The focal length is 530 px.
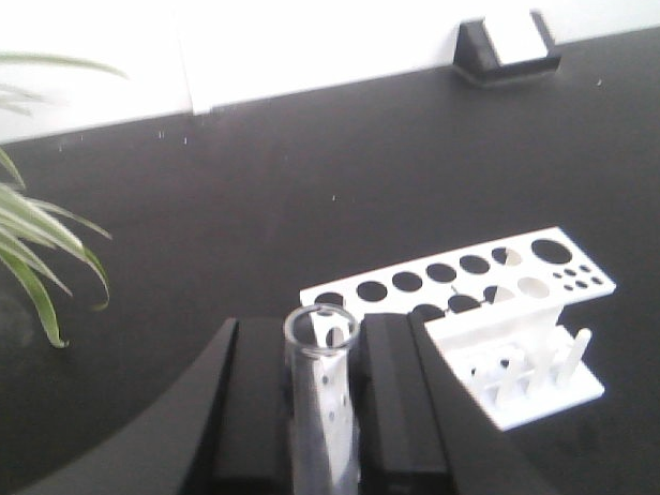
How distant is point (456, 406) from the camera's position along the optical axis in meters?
0.085

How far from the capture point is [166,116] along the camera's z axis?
2.528ft

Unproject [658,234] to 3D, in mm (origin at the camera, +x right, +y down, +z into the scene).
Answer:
(346, -15, 565)

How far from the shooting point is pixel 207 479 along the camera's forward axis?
0.075 metres

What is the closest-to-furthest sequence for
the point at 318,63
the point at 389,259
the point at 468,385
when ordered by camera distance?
the point at 468,385, the point at 389,259, the point at 318,63

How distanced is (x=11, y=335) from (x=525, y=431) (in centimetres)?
44.0

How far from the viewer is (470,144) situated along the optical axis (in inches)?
27.80

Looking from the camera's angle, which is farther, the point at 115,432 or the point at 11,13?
the point at 11,13

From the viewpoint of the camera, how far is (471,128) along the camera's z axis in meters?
0.738

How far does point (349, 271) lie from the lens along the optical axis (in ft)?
1.740

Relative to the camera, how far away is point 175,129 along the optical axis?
744 millimetres

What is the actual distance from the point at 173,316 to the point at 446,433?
442mm

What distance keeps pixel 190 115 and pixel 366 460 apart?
0.757m

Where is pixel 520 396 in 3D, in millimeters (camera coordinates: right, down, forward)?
(147, 116, 419)

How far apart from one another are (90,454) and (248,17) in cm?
75.1

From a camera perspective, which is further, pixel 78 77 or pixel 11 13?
pixel 78 77

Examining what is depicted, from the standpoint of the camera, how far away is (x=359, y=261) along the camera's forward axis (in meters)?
0.541

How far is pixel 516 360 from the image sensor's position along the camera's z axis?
408 millimetres

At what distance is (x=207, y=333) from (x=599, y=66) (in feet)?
2.580

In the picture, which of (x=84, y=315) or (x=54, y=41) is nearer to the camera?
(x=84, y=315)

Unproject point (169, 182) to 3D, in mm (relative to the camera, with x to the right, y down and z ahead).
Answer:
(-198, -81, 648)

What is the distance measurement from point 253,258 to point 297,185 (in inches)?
5.33

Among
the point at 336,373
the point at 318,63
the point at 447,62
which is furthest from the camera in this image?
the point at 447,62
